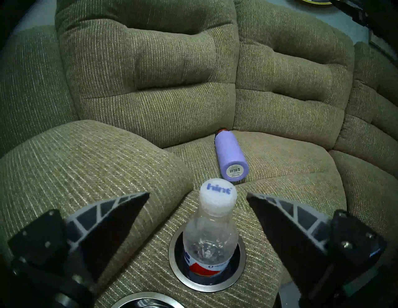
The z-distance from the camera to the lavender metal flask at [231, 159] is 37.8 centimeters.
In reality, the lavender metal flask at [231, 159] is 7.0 centimeters wide.
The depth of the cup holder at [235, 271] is 17.9 centimeters.
